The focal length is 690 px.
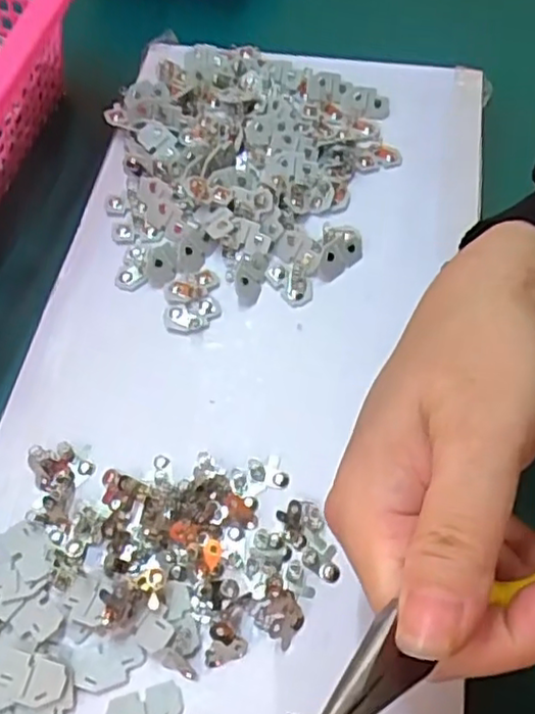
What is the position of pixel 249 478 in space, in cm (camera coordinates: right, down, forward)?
(-0.7, 5.1, 28.9)

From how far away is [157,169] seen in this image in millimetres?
365

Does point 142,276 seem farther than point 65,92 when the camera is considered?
No

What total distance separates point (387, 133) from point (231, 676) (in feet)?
0.948

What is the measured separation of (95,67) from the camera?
612 mm

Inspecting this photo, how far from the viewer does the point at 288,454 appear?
294 mm

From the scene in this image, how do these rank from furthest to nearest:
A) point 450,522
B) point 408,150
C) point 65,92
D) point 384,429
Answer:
point 65,92 → point 408,150 → point 384,429 → point 450,522

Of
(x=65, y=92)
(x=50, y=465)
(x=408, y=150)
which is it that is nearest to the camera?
(x=50, y=465)

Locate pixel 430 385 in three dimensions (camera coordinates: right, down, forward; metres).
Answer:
(0.043, 0.008, 0.181)

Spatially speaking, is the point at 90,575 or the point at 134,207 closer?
the point at 90,575

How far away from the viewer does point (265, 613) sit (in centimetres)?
25.9

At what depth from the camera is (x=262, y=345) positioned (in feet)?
1.062

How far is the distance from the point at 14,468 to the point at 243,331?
11.8 centimetres

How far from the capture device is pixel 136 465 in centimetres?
29.4

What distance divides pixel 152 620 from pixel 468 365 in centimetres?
15.5

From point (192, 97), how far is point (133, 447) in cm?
21.7

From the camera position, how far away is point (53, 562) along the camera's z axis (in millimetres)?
270

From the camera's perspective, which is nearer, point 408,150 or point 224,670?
point 224,670

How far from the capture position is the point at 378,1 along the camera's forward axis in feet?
2.517

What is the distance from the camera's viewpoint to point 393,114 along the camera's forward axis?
0.395 metres

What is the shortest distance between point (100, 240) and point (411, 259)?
15.9 centimetres

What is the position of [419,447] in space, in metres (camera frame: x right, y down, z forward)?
(0.040, 0.024, 0.181)

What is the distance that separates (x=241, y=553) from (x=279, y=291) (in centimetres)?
12.8
